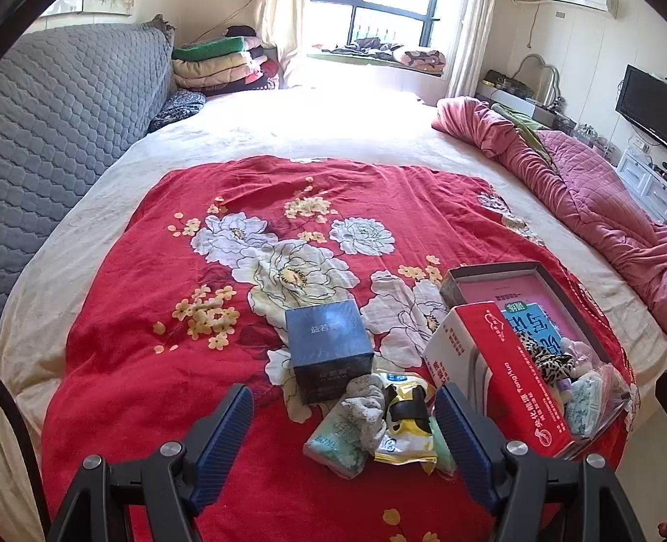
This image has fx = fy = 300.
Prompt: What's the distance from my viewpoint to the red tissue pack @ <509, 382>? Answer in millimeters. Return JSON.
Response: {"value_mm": 213}

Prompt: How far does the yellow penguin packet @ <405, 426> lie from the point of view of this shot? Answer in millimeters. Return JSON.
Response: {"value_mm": 219}

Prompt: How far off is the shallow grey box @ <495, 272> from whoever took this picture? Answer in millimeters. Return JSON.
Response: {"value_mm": 430}

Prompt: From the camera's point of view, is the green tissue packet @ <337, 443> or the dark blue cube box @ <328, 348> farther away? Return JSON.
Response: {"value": "dark blue cube box"}

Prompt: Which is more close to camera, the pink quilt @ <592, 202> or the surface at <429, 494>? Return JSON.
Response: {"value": "surface at <429, 494>"}

